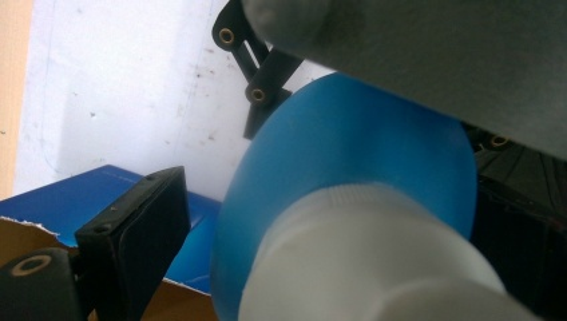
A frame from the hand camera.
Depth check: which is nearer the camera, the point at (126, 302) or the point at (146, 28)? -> the point at (126, 302)
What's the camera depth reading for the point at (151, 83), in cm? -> 35 centimeters
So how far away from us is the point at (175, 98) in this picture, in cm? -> 36 centimeters
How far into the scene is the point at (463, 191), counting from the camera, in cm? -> 7 centimeters
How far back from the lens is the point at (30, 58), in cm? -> 36 centimeters
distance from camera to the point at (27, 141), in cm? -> 38 centimeters
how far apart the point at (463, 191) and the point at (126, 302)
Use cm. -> 9 centimeters
